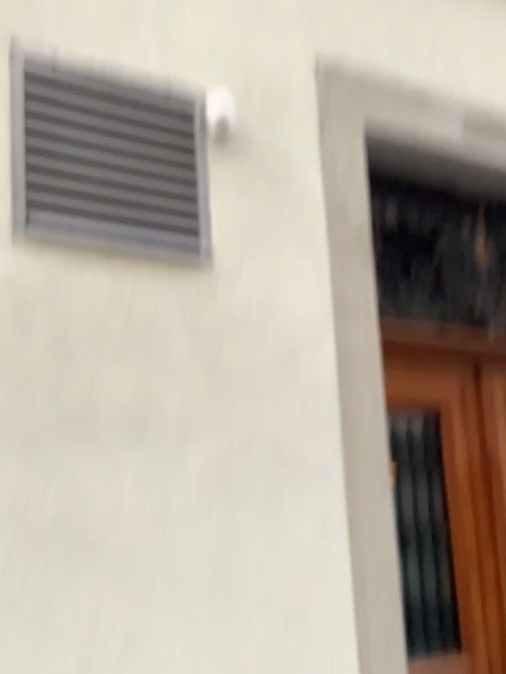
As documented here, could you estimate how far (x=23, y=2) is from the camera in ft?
8.66

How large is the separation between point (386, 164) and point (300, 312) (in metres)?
0.94

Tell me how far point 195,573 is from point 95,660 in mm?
351

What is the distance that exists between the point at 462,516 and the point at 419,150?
1.32m

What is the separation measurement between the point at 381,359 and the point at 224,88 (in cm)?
112

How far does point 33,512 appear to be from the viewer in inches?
93.7

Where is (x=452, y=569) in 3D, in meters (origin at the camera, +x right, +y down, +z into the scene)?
(0.71, 0.83, 3.71)

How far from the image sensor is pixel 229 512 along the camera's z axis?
2.74 metres

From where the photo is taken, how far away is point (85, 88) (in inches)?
107

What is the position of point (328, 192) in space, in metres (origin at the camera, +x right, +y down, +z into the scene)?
(0.23, -0.44, 3.18)

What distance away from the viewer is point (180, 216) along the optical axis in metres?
2.87

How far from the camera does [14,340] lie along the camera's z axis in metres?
2.43

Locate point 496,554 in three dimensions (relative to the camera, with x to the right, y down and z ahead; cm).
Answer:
(89, 80, 382)

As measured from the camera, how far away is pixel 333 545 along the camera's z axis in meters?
2.92

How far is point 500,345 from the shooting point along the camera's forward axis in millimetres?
4007

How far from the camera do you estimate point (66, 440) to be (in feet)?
8.12
